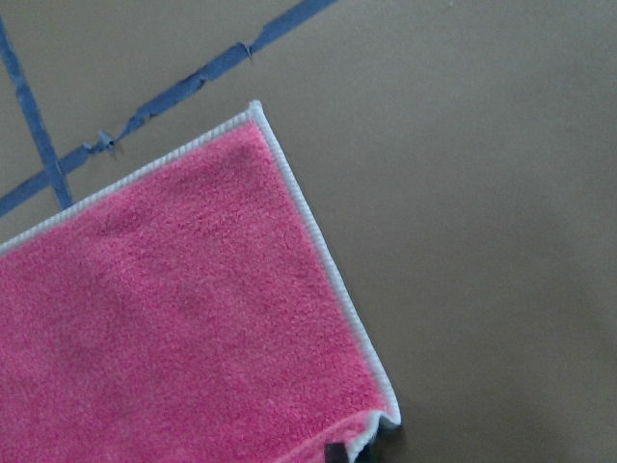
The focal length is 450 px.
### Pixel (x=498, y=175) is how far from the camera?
Around 0.20m.

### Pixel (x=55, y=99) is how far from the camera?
Around 0.26m.

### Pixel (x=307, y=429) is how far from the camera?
Around 0.21m.

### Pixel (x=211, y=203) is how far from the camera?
Around 0.23m.

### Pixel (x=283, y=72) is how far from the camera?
Around 0.23m.

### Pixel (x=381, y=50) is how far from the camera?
Around 0.21m.

